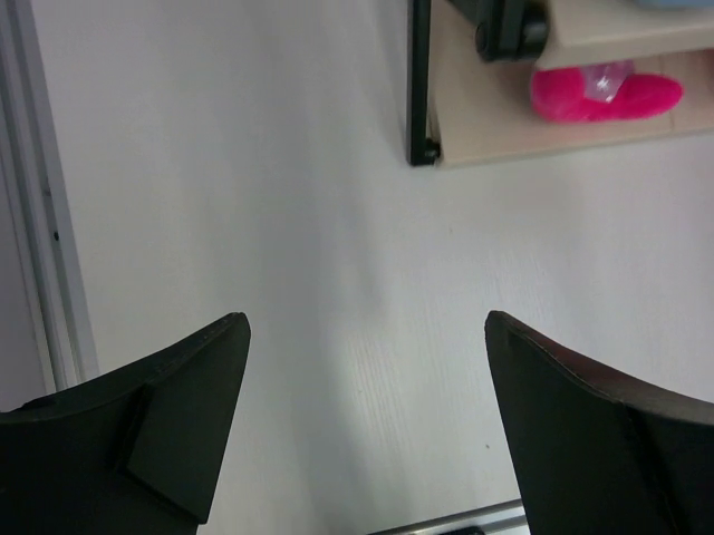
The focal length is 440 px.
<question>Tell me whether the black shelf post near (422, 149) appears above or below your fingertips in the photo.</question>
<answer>Above.</answer>
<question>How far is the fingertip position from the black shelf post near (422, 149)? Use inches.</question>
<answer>Approx. 11.3 in.</answer>
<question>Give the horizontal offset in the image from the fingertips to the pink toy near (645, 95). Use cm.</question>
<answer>Right: 22.4 cm.</answer>
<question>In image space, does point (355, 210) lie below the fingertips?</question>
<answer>No.</answer>
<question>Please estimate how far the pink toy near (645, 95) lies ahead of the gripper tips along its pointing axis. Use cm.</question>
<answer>Approx. 25.0 cm.</answer>
